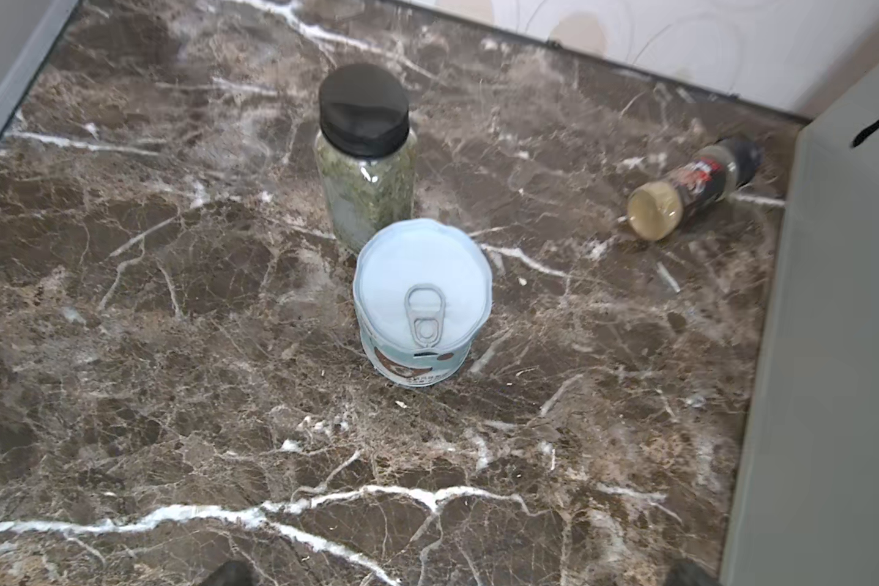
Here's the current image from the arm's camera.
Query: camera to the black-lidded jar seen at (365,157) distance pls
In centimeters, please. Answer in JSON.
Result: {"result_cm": 19.8}
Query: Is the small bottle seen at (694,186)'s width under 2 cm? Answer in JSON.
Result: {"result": false}
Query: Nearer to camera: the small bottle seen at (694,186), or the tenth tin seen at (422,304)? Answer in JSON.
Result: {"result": "tenth tin"}
